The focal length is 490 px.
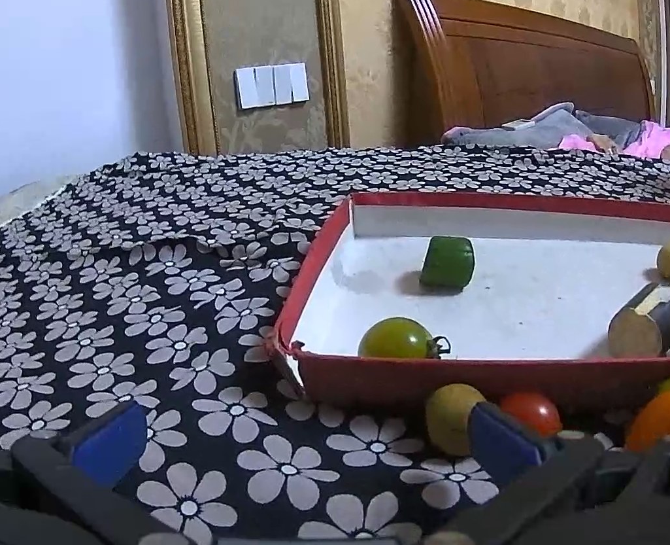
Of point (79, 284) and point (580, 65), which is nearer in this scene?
point (79, 284)

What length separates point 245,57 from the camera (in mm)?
957

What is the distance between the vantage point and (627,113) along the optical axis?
1918 millimetres

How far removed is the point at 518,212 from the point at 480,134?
965 mm

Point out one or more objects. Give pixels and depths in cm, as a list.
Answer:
- green tomato (399,338): 20.2 cm
- yellow fruit (450,416): 17.2 cm
- green chunk (446,260): 28.3 cm

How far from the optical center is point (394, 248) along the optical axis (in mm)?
346

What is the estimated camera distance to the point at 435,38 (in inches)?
46.45

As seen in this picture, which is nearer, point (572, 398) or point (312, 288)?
point (572, 398)

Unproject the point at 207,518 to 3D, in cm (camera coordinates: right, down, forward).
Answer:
(-4.2, 8.3, 14.5)

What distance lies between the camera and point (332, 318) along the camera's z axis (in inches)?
10.67

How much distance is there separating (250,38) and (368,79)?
1.193 feet

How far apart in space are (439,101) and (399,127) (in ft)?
0.487

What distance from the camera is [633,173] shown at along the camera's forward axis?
21.92 inches

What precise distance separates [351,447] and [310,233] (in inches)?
8.19

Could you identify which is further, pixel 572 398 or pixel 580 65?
pixel 580 65

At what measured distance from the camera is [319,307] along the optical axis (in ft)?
0.866

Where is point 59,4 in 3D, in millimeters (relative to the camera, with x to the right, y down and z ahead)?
(-540, -543, 754)

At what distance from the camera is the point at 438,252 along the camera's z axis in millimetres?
285
